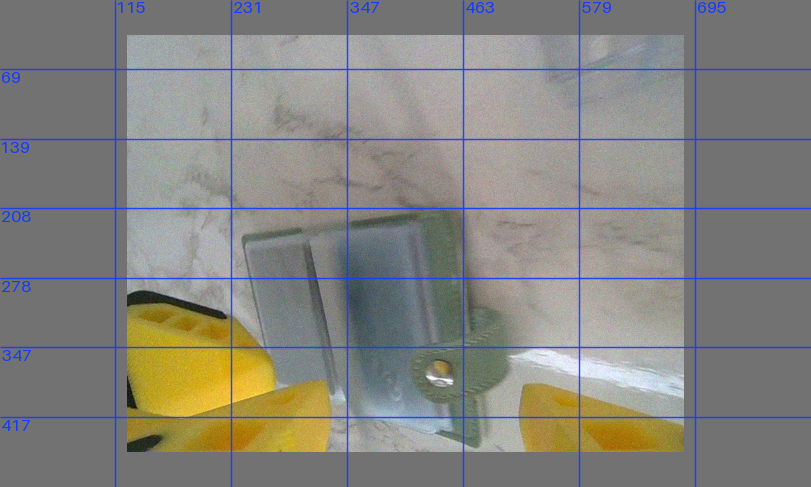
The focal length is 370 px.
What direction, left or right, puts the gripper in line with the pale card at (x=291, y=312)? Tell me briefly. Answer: Confirmed: left.
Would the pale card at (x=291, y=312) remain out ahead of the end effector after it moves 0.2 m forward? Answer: no
